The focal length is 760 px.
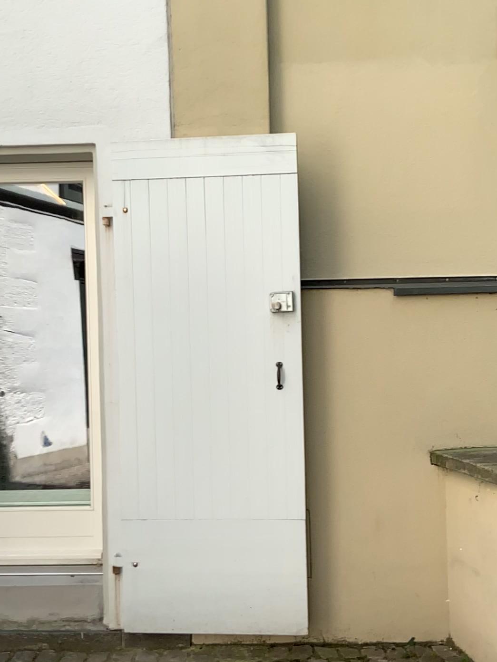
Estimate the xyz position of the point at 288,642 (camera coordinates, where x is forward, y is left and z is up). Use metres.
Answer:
(3.14, -0.17, -1.30)

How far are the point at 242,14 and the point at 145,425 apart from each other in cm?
178

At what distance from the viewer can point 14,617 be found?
3.35 metres

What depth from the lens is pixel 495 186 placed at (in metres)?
3.37

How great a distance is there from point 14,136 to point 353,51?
151 cm

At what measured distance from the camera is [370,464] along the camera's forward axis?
10.7 ft

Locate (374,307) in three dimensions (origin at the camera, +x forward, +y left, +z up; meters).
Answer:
(3.26, -0.54, 0.10)

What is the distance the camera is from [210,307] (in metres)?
3.12

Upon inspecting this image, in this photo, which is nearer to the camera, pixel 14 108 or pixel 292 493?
pixel 292 493

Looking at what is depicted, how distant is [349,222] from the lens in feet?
11.0

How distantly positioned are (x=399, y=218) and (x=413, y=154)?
29cm

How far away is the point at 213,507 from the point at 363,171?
159 centimetres

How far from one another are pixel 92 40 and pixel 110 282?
103 centimetres

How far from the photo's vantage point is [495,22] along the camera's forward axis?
3373 mm

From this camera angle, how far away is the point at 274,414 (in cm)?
309

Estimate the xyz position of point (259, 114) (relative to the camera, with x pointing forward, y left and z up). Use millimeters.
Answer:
(3240, -50, 917)

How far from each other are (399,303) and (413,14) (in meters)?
1.29

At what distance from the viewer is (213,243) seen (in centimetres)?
312

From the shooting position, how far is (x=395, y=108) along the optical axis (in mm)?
3363

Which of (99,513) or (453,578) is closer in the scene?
(453,578)
